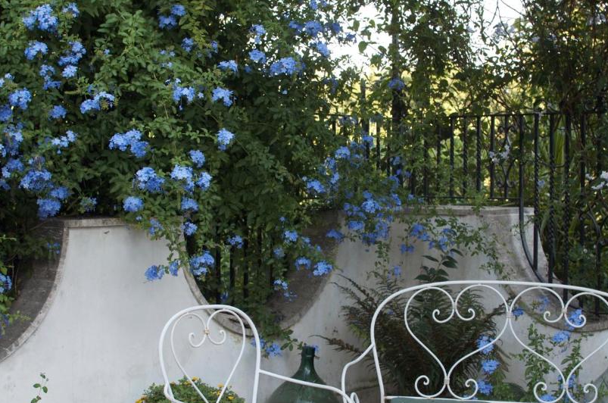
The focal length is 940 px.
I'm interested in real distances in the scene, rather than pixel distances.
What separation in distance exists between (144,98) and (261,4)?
725 mm

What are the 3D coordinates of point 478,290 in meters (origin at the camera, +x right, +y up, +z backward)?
(0.93, -0.48, -5.01)

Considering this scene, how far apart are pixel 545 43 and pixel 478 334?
5.85ft

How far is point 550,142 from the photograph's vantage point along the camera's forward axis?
17.1ft

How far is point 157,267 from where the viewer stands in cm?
389

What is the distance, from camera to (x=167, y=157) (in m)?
3.90

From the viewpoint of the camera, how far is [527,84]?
572 centimetres

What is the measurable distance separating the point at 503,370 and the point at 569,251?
79 cm

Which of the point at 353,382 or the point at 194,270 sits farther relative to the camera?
the point at 353,382

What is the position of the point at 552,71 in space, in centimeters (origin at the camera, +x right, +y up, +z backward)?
(141, 74, -535)

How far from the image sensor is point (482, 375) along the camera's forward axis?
4.77 m

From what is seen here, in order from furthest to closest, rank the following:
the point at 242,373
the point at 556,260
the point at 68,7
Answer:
the point at 556,260, the point at 242,373, the point at 68,7

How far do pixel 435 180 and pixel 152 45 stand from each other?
1934 millimetres

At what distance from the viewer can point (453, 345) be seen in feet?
15.1

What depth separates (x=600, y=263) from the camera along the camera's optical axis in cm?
496

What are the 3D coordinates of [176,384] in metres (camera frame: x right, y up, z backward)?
(-0.55, -0.79, -4.04)

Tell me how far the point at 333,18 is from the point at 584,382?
7.20 feet

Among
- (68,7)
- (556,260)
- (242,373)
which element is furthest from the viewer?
(556,260)

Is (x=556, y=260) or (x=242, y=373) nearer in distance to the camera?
(x=242, y=373)

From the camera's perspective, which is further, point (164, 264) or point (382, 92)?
point (382, 92)

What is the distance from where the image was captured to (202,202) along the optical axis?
3.91 meters

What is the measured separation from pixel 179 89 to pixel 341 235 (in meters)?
1.35

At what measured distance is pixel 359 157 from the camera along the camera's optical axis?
15.6 feet
